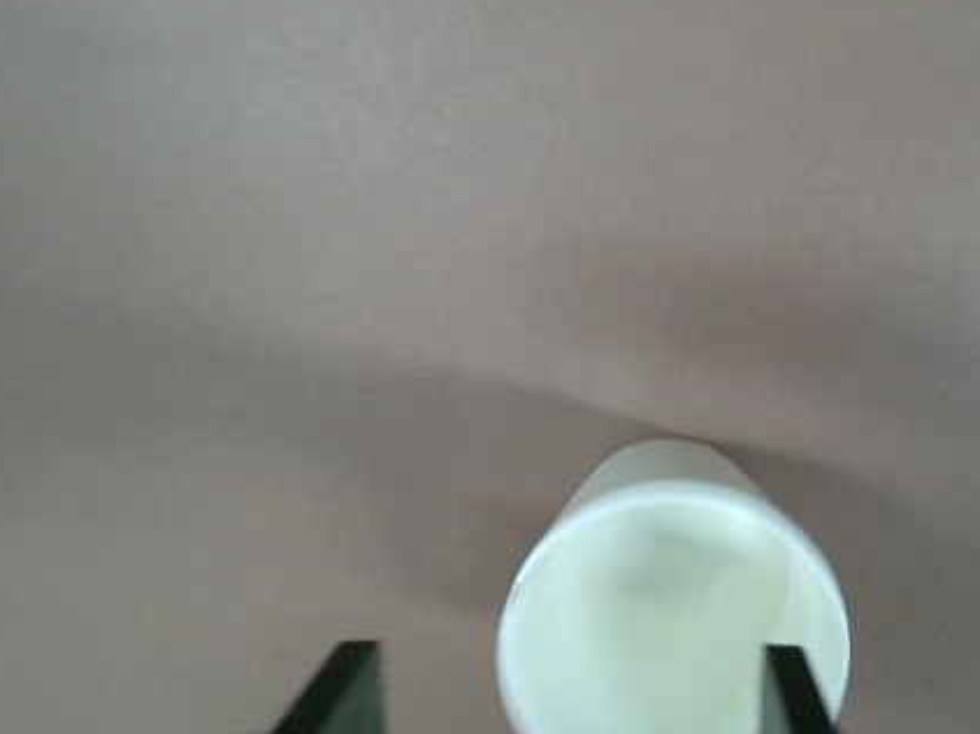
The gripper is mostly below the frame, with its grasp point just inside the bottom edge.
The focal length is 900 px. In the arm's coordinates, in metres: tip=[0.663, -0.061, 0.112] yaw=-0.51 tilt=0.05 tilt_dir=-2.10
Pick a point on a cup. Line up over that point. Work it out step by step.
Cup: at (630, 732)
Going straight down, the gripper lands at: (591, 528)
Error right in the image ~ 0.011 m
Error up in the image ~ -0.030 m
Image right, in the arm's axes = (cos(yaw), sin(yaw)) = (cos(-0.51), sin(-0.51)) = (0.873, -0.488)
Image up, in the arm's axes = (-sin(yaw), cos(yaw)) = (0.488, 0.873)
Move = error right * image right + error up * image up = 0.011 * (0.873, -0.488) + (-0.030) * (0.488, 0.873) = (-0.005, -0.032) m
Target = tip + move = (0.663, -0.061) + (-0.005, -0.032) = (0.658, -0.093) m
Distance to move = sqrt((-0.005)**2 + (-0.032)**2) = 0.032 m
Lined up before the move (within 0.02 m)? 0.032 >= 0.02, so no
